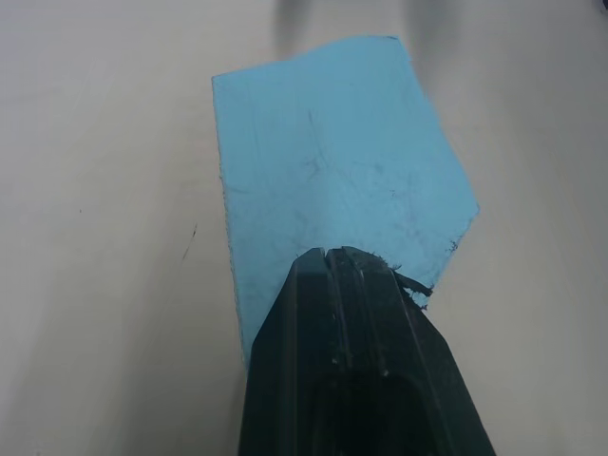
**Question:** what's the real distance pixel (137, 349) to pixel (238, 320)
Use cm. No need to be exact.
**Answer:** Around 3 cm, point to point.

**Question:** Is it more than 20 cm from the camera to pixel (137, 349)? Answer yes or no.
**Answer:** No

**Question:** Let me check the distance from pixel (408, 139) to pixel (31, 351). Use cm. No need to be exact.
**Answer:** roughly 13 cm

**Question:** How far is pixel (31, 351) from me, looking through this camera (cm)? No need to be exact.
**Answer:** Depth: 11 cm.

**Question:** Which one is farther, camera-wise: pixel (340, 308) or pixel (238, 320)?
**Answer:** I'd go with pixel (238, 320).

**Question:** distance camera pixel (49, 291)
Use cm. No need to be exact.
**Answer:** Depth: 11 cm.

**Question:** I need the depth offset of pixel (408, 139) relative to pixel (359, 253), please. Use cm. No need to be exact.
**Answer:** by 4 cm

